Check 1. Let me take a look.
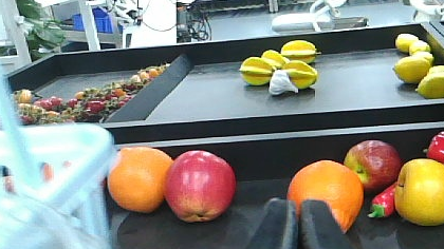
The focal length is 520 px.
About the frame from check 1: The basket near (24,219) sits 0.248m from the gripper's fingertips.
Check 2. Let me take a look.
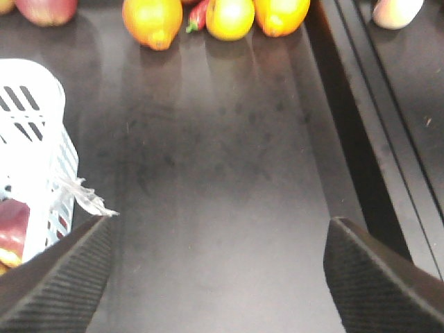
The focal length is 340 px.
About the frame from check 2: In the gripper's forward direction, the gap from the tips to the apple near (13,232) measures 0.195m.
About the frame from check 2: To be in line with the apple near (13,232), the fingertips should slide 0.208m left.
